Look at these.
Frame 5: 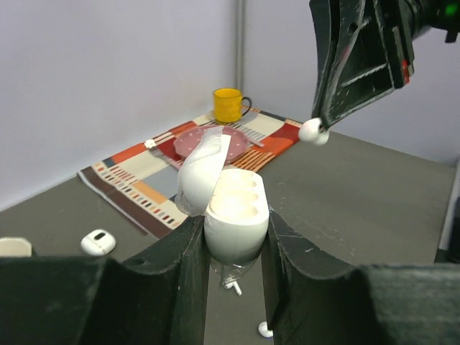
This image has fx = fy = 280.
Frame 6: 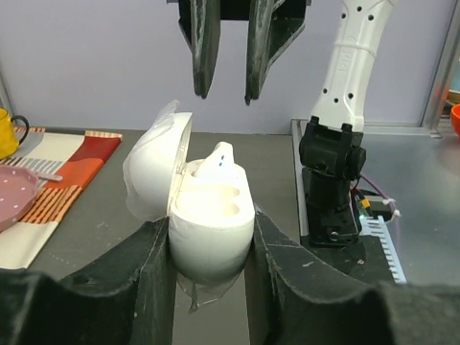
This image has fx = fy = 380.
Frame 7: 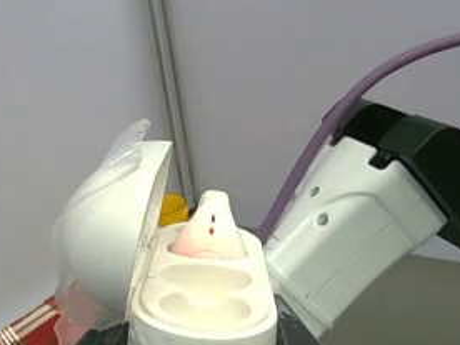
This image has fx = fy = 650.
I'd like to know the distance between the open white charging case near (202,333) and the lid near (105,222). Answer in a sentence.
It's about 1.1 inches.

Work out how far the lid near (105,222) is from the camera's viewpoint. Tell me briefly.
Approximately 4.5 inches.

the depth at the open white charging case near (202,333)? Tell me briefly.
3.9 inches.

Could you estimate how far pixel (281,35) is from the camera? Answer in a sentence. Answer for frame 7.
The depth is 38.9 inches.

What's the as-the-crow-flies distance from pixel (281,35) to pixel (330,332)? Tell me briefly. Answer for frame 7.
Around 17.8 inches, point to point.

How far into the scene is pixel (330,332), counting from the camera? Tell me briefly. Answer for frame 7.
Looks like 30.0 inches.

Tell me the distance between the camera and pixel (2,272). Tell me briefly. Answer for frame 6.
19.8 inches from the camera.

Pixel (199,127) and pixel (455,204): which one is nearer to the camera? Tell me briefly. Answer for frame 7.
Going with pixel (455,204).

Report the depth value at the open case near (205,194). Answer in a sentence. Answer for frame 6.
It's 4.4 inches away.

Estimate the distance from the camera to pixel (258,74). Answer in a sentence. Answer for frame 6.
It's about 5.5 inches away.

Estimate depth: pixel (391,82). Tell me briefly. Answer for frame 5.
Roughly 9.5 inches.

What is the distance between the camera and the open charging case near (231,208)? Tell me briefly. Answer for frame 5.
Estimated at 4.1 inches.

